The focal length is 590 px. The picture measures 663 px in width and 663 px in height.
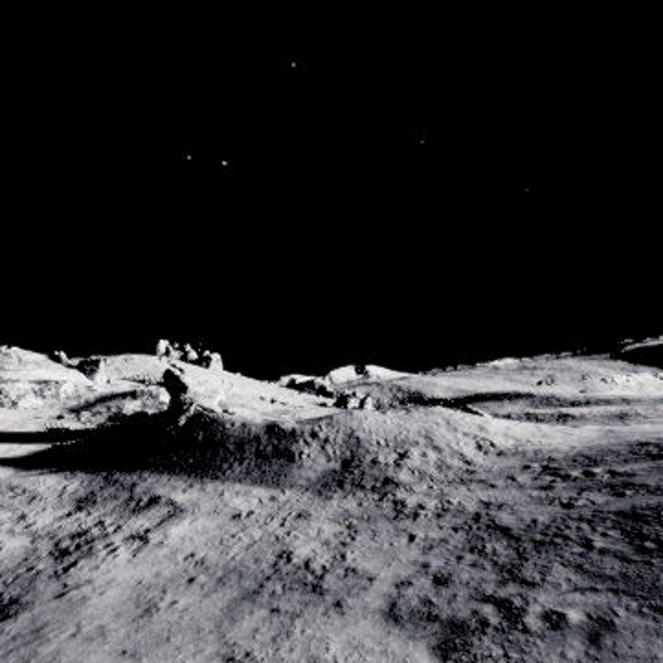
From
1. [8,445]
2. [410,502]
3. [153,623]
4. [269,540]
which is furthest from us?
[8,445]

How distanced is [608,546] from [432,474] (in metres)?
12.6

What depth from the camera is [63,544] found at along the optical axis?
73.2ft

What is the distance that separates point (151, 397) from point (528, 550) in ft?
137

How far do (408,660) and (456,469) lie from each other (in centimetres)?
1667

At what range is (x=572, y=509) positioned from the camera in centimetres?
1539

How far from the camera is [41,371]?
55.8 m

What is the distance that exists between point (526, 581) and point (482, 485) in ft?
33.5

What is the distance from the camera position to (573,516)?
14.7 metres

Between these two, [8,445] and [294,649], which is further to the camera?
[8,445]

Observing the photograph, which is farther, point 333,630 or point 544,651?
point 333,630

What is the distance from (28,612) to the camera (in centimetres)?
1557

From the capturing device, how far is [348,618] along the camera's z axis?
11.4 m

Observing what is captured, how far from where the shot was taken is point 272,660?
10.2 m

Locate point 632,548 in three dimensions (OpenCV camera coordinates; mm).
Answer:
(6572, 4788, 11658)

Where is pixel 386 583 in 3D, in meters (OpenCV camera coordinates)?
(1.31, 5.81, 13.03)

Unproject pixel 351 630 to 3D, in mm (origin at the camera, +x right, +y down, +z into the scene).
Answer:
(425, 5681, 10770)

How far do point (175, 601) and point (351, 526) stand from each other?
20.4 feet

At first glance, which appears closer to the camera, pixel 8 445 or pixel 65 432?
pixel 8 445

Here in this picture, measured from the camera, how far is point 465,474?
24224 mm

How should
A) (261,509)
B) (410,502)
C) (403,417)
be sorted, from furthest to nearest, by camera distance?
(403,417)
(261,509)
(410,502)

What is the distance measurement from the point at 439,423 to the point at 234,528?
53.8 feet

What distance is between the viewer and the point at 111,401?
49944 millimetres
